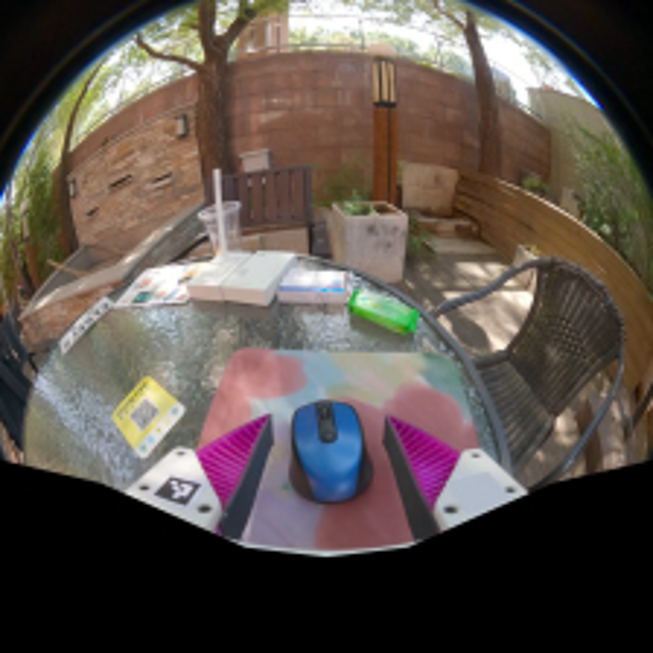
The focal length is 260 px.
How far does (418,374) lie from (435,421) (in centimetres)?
5.8

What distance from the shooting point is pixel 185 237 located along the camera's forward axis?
2093 millimetres

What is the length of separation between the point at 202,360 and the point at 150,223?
347.5cm

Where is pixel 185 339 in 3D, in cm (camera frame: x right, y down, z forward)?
(-19.2, 1.9, 30.7)

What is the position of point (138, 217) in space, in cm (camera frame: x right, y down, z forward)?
(-254.5, -146.5, 247.2)

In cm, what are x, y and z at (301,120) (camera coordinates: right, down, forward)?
(-30.2, -244.9, 229.3)

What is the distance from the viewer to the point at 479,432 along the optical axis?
0.639ft

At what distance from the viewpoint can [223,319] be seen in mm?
338

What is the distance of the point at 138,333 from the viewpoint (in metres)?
0.319

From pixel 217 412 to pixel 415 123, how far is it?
143.36 inches

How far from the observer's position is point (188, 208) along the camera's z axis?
2.373m

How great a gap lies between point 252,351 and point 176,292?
22.9cm

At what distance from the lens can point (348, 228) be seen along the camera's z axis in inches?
58.98

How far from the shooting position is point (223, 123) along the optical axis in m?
2.025

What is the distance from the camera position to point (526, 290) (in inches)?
69.91

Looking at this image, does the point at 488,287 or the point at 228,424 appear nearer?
the point at 228,424

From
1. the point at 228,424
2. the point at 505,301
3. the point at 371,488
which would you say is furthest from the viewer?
the point at 505,301

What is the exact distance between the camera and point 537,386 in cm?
56.8

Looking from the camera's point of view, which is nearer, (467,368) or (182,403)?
(182,403)

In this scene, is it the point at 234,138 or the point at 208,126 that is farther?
the point at 234,138

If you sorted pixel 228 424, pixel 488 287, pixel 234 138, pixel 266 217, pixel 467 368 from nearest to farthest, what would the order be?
pixel 228 424, pixel 467 368, pixel 488 287, pixel 266 217, pixel 234 138

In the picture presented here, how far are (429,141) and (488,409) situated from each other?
3.610 metres

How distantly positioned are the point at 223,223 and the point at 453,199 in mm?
3507
